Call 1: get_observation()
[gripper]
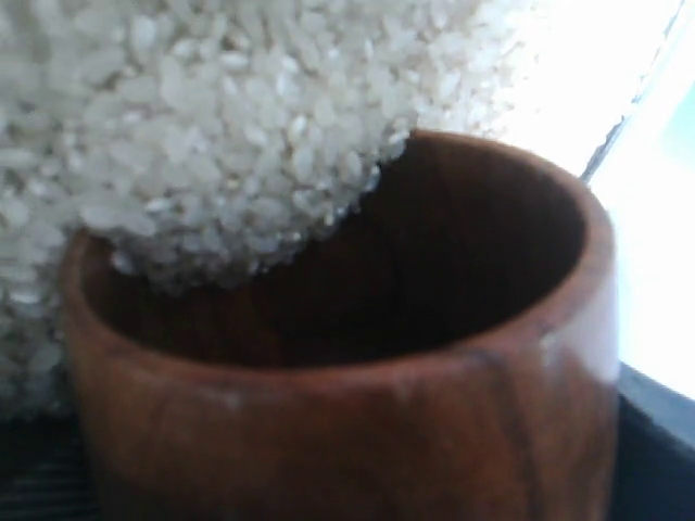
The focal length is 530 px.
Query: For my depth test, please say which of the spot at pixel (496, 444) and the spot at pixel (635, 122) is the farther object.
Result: The spot at pixel (635, 122)
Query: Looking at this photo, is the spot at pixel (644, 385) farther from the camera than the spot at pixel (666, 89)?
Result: Nope
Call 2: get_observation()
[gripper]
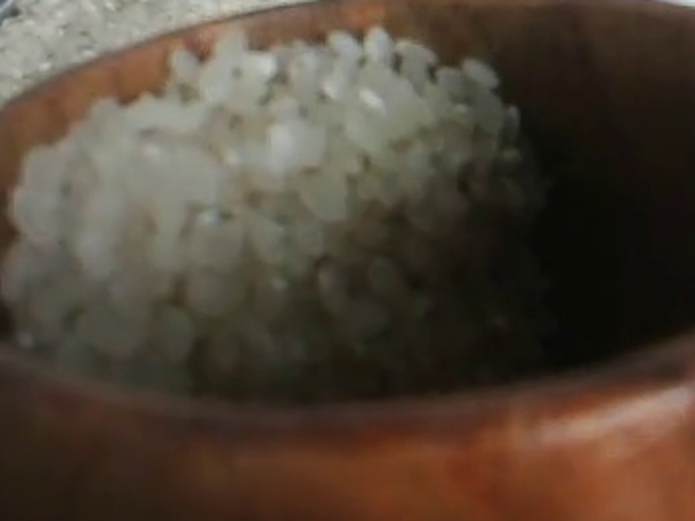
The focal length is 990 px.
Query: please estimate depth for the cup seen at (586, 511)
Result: About 5.6 centimeters
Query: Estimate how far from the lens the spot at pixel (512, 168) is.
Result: About 10.9 centimeters
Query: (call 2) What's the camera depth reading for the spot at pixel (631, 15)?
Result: About 10.0 centimeters
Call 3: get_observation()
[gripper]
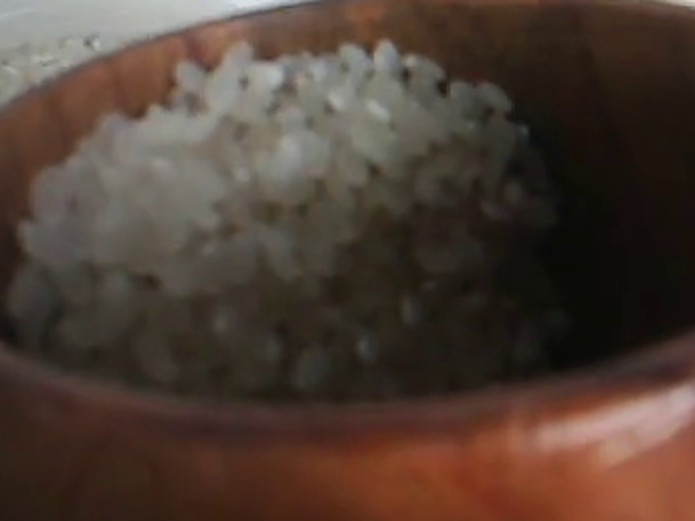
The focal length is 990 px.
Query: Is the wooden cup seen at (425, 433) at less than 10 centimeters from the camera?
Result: Yep
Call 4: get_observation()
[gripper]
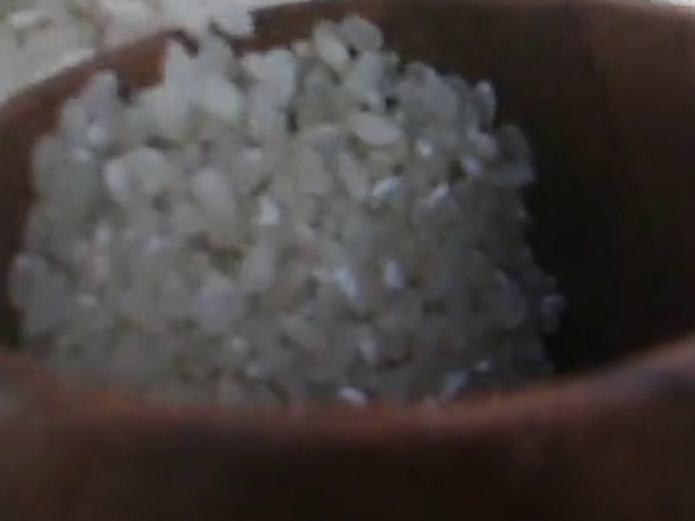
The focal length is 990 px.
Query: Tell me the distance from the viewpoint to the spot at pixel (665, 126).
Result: About 10.2 centimeters
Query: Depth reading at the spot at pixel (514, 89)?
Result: About 11.0 centimeters
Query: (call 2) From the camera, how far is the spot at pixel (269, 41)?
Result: About 11.0 centimeters
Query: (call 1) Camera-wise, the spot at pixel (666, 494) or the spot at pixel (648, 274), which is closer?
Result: The spot at pixel (666, 494)
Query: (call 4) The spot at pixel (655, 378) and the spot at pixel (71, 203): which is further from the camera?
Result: The spot at pixel (71, 203)
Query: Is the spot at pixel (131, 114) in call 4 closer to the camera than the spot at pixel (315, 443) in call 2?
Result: Nope
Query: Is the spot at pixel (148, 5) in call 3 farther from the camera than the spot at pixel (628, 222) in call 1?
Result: Nope
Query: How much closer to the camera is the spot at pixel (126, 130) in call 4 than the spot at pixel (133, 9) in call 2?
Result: 15.0 centimeters
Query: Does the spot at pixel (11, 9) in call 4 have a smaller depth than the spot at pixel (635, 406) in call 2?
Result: Nope
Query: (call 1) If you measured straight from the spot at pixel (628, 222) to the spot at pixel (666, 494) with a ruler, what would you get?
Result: About 51.7 centimeters
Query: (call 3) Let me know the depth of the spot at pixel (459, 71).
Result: About 11.0 centimeters
